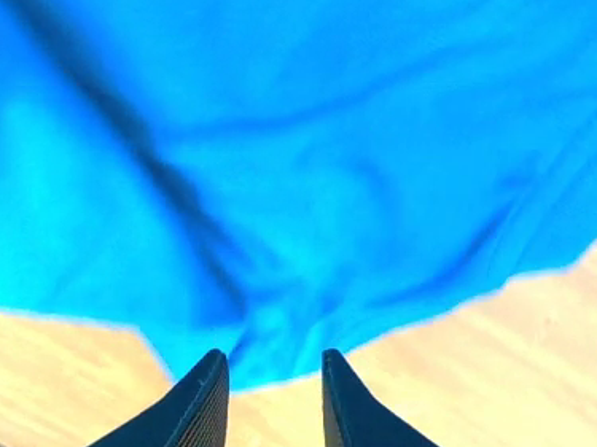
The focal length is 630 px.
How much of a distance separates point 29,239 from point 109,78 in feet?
0.171

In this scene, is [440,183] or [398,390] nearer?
[440,183]

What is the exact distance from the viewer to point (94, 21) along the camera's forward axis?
172 mm

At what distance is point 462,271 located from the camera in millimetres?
184

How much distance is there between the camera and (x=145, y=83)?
178 millimetres

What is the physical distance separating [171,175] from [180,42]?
0.129 ft

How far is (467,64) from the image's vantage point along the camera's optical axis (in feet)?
0.513

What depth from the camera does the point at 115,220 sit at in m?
0.184

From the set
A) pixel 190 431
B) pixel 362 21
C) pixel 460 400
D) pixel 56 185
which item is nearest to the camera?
pixel 190 431

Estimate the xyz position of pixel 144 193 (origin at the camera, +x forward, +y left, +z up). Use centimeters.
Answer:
(18.2, 4.5, 0.9)

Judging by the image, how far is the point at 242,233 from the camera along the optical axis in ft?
0.640

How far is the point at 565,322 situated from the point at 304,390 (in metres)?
0.099

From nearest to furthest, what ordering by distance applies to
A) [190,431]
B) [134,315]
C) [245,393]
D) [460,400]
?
[190,431]
[134,315]
[460,400]
[245,393]

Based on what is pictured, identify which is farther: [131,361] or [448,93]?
[131,361]

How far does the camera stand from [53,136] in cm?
17.2

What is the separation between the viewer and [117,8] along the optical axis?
6.65 inches

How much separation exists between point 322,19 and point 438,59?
1.19 inches

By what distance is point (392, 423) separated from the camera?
96 mm

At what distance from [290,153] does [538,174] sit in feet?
0.220

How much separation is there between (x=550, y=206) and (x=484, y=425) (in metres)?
0.099

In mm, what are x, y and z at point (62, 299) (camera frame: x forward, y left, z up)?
(194, 74, -24)

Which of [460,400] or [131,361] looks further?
[131,361]

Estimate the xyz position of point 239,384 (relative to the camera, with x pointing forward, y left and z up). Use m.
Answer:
(0.220, 0.021, -0.058)
